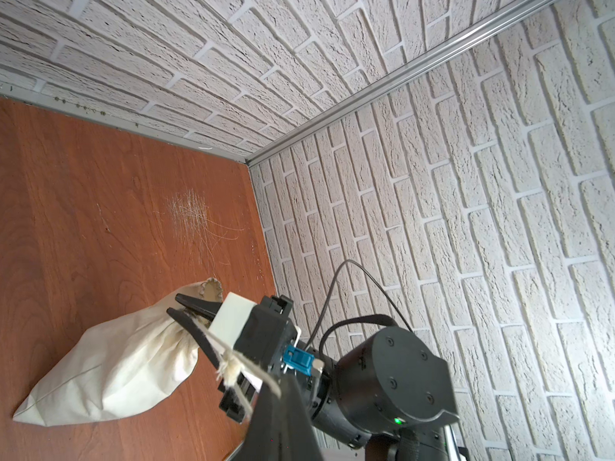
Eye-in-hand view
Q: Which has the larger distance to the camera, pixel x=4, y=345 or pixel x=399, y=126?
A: pixel x=399, y=126
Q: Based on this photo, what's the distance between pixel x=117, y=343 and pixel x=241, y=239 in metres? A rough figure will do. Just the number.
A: 0.51
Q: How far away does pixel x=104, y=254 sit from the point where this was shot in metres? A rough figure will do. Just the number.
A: 0.43
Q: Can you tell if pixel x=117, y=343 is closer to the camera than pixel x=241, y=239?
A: Yes
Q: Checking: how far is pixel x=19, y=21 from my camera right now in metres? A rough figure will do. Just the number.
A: 0.32
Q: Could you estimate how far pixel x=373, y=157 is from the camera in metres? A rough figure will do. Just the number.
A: 0.76
